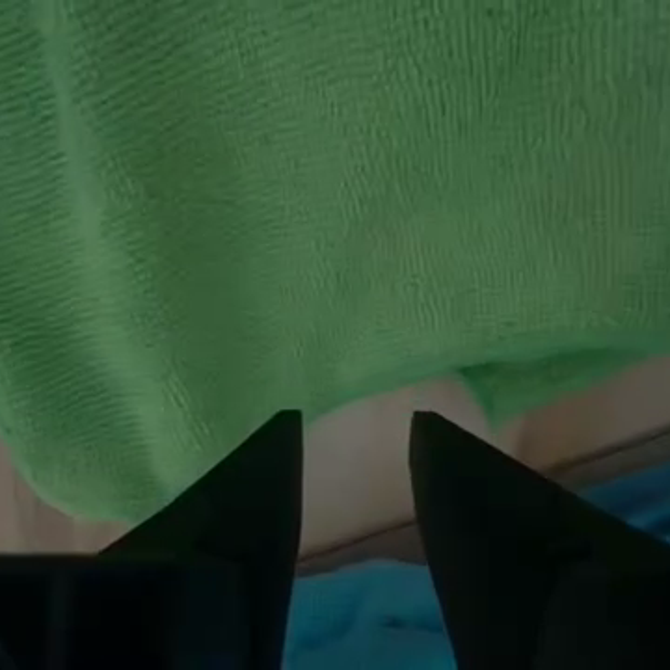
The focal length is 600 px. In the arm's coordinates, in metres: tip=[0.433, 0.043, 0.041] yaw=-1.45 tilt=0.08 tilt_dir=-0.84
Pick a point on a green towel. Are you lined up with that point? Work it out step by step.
Green towel: at (265, 205)
Spot straight below the gripper: (344, 371)
Offset right in the image: about -0.018 m
Offset up in the image: about 0.040 m
Image right, in the arm's axes = (cos(yaw), sin(yaw)) = (cos(-1.45), sin(-1.45)) = (0.121, -0.993)
Image up, in the arm's axes = (-sin(yaw), cos(yaw)) = (0.993, 0.121)
Move = offset right * image right + offset up * image up = -0.018 * (0.121, -0.993) + 0.040 * (0.993, 0.121) = (0.038, 0.023) m
New position = tip + move = (0.433, 0.043) + (0.038, 0.023) = (0.471, 0.066) m
Distance to move = sqrt(0.038^2 + 0.023^2) = 0.044 m
Lined up (within 0.02 m)? 0.044 >= 0.02, so no
